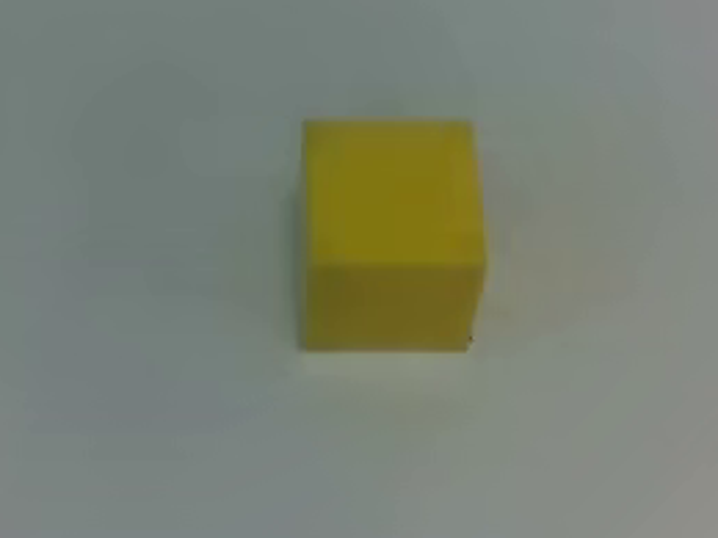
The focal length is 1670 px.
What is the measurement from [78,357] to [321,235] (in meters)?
0.069

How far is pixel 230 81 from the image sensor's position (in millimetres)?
434

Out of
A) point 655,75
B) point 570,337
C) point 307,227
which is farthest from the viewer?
point 655,75

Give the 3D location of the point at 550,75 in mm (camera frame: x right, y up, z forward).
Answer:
(50, 51, 443)

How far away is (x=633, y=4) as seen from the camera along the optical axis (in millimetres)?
458

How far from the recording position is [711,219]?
424 millimetres

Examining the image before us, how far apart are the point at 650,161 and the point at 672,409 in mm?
69

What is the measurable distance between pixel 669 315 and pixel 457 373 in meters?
0.054

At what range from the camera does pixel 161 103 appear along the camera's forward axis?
42.9 centimetres

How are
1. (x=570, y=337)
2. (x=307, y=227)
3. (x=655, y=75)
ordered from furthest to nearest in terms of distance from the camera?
(x=655, y=75)
(x=570, y=337)
(x=307, y=227)

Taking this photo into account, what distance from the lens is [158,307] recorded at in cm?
39.8

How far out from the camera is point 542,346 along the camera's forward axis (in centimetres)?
40.1

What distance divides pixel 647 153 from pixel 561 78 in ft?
0.099

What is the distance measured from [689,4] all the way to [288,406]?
16.4 centimetres

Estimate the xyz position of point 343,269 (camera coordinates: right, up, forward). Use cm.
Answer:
(-0.3, 0.0, 36.2)

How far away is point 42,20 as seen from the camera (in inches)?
17.31

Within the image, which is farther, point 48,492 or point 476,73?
point 476,73

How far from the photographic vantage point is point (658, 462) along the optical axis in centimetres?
38.9

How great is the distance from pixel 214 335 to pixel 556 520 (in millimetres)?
88

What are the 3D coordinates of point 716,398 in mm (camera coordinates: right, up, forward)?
(81, -29, 398)

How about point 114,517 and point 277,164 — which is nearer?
point 114,517

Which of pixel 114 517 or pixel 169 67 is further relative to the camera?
pixel 169 67

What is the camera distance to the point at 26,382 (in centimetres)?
38.5
